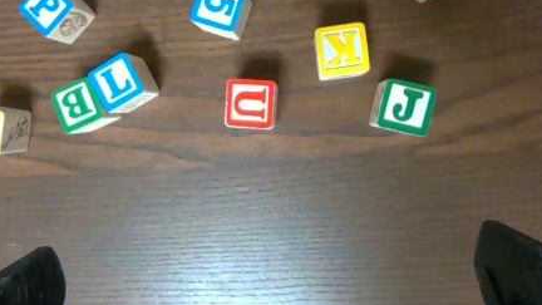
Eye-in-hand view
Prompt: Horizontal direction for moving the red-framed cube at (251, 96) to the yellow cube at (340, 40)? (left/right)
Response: right

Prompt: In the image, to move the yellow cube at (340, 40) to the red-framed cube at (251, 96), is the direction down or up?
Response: down

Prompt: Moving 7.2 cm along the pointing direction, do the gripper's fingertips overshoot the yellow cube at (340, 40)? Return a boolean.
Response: false

